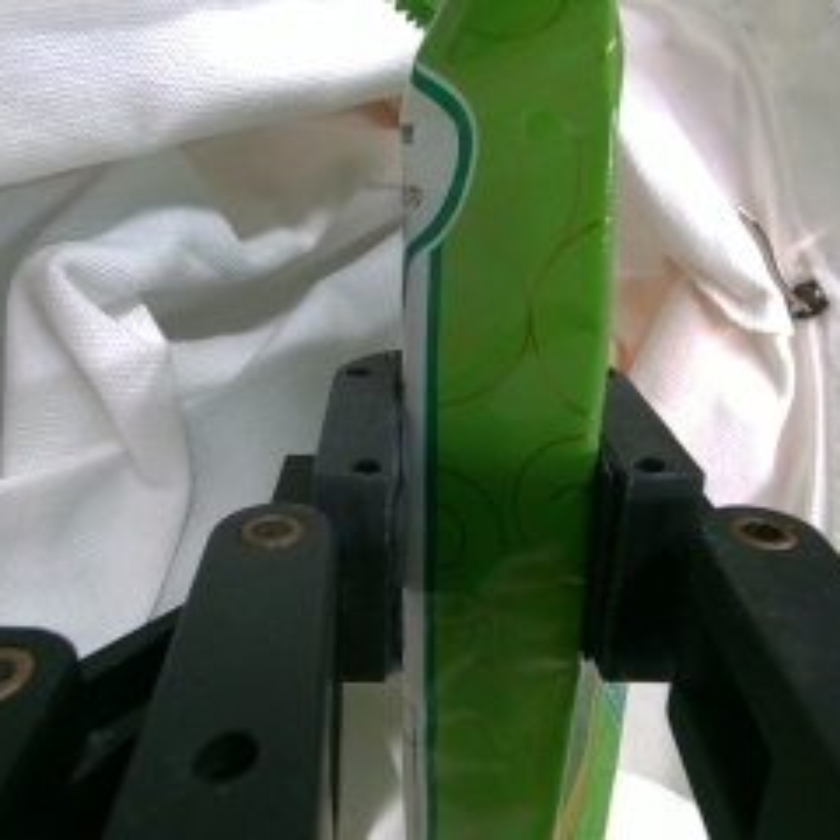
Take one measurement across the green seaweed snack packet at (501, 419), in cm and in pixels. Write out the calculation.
Actual size: about 2.1 cm
Endpoints: (411, 420), (600, 419)
Apparent size = sqrt((600 - 411)^2 + (420 - 419)^2) = 189 px
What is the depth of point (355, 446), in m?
0.087
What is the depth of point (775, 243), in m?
0.189
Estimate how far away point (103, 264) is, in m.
0.125
